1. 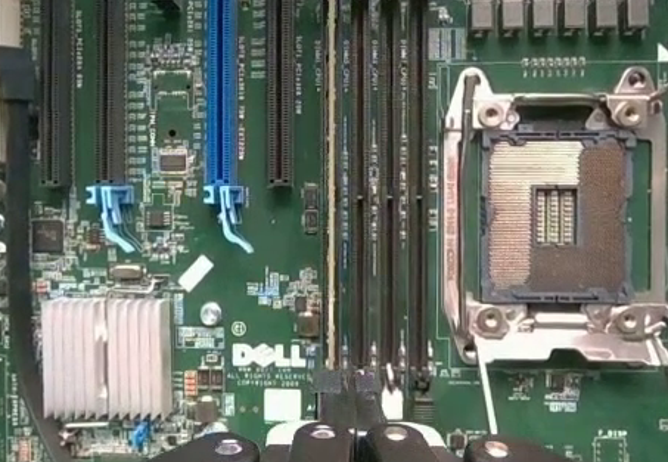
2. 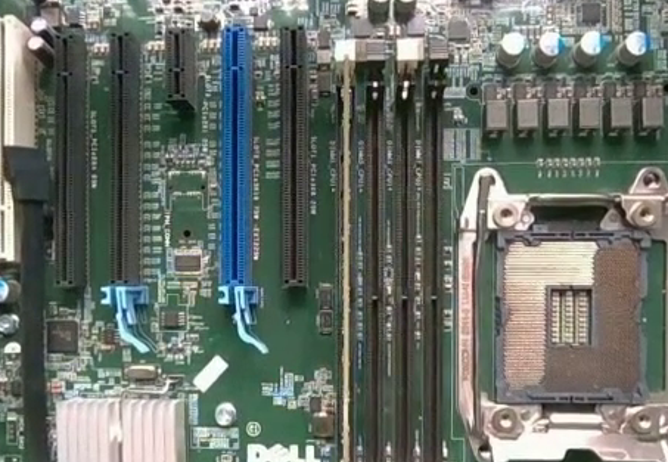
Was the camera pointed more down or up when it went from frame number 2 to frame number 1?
Down
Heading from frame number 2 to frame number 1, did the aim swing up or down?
Down
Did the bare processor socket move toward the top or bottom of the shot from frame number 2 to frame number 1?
Top
